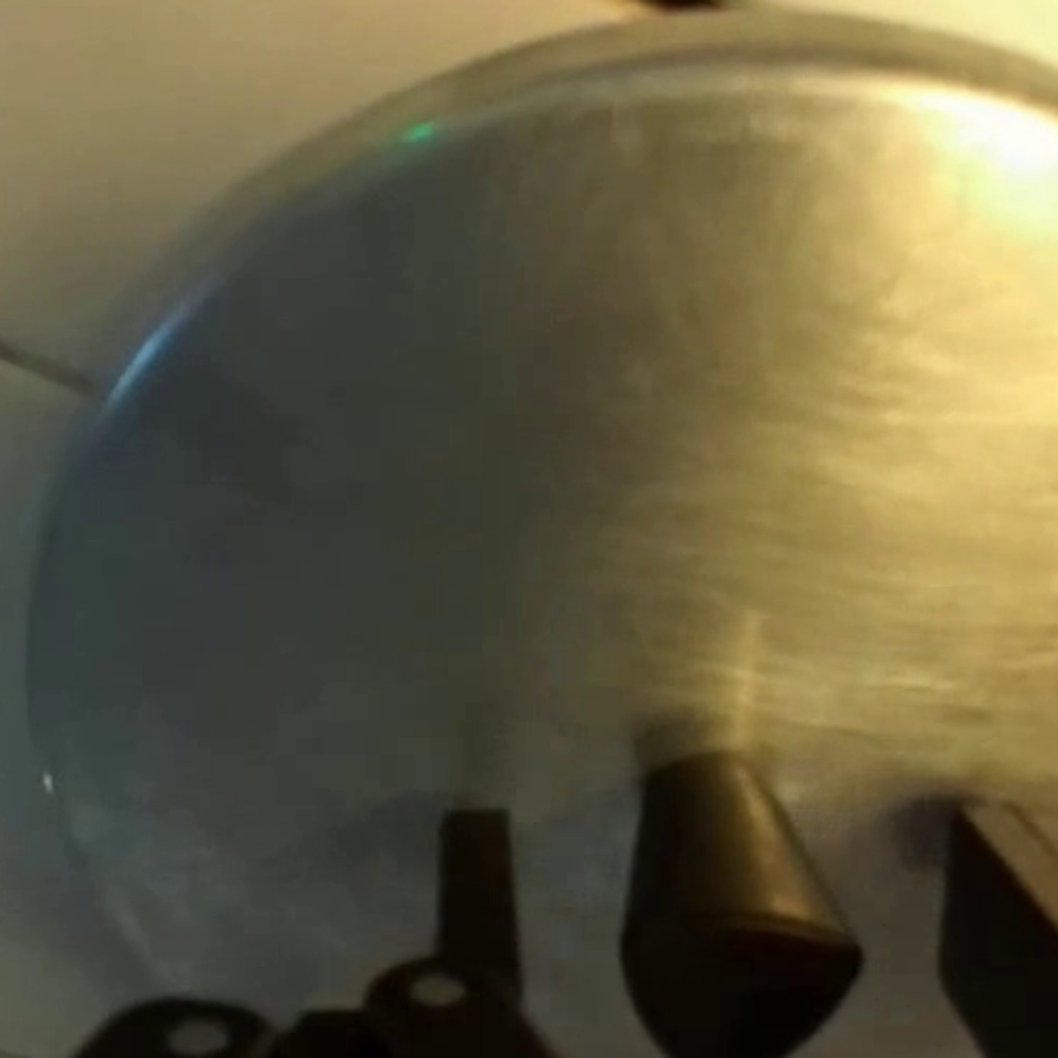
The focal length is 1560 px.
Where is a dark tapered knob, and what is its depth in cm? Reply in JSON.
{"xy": [736, 944], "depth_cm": 13.9}
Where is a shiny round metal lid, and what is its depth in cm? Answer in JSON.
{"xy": [746, 391], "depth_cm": 14.2}
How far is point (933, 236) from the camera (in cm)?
13.6
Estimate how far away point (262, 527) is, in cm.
15.4
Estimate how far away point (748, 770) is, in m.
0.160
